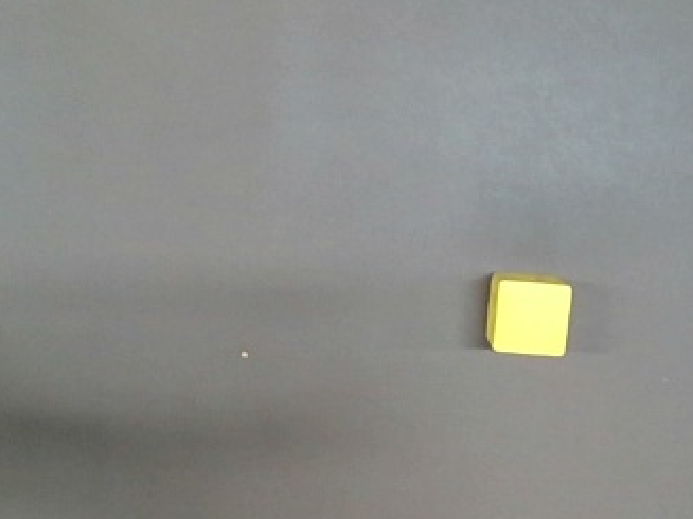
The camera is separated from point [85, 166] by six hundred eleven millimetres.
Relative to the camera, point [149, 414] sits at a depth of six hundred twenty-four millimetres.
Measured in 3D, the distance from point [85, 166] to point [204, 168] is eighty-six millimetres.
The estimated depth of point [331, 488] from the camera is six hundred sixteen millimetres.
